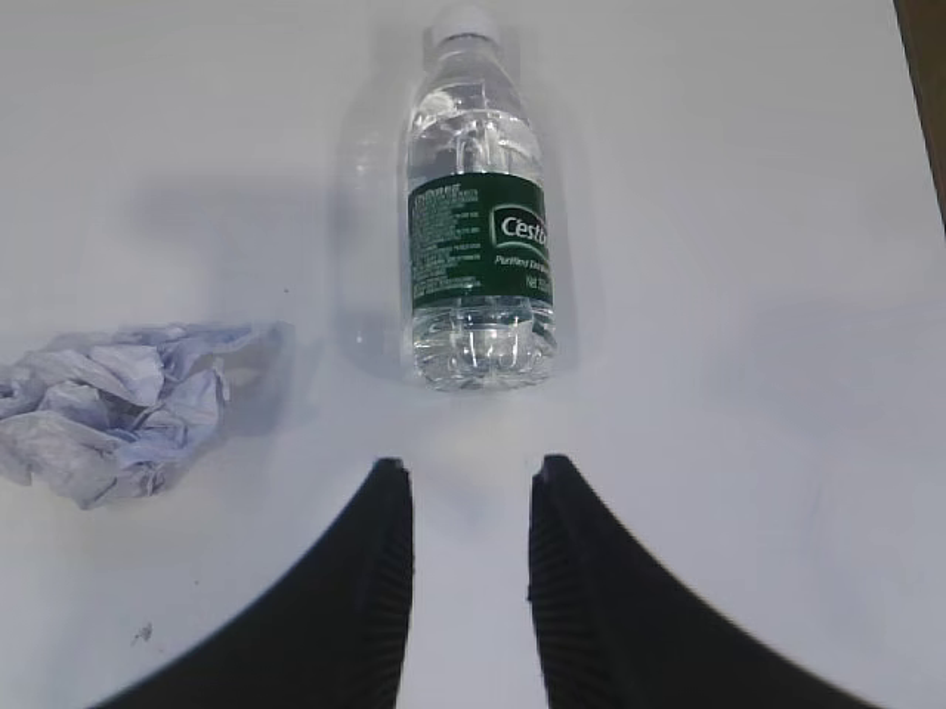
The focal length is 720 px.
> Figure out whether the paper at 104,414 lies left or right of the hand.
Easy: left.
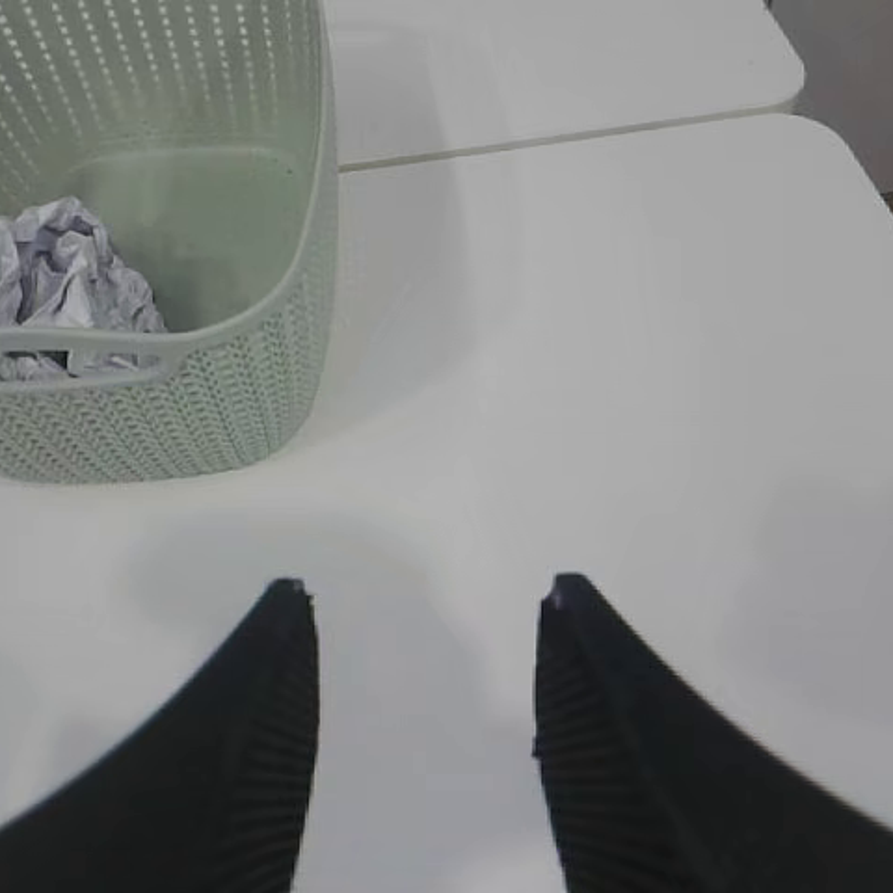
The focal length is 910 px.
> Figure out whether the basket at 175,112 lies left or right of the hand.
Easy: left.
